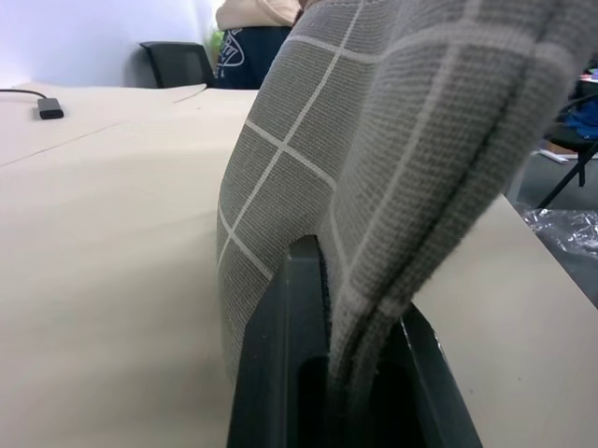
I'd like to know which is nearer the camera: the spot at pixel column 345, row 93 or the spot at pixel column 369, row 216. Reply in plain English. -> That would be the spot at pixel column 369, row 216.
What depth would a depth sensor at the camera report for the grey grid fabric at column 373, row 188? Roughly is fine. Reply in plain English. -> The camera is 6 centimetres from the grey grid fabric at column 373, row 188.
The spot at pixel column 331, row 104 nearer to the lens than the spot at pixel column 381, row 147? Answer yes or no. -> No
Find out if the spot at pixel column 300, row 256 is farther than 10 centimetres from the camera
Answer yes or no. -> No
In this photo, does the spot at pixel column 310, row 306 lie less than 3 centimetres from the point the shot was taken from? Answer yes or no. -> No
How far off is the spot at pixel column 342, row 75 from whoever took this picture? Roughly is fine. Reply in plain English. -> I'd say 10 centimetres.
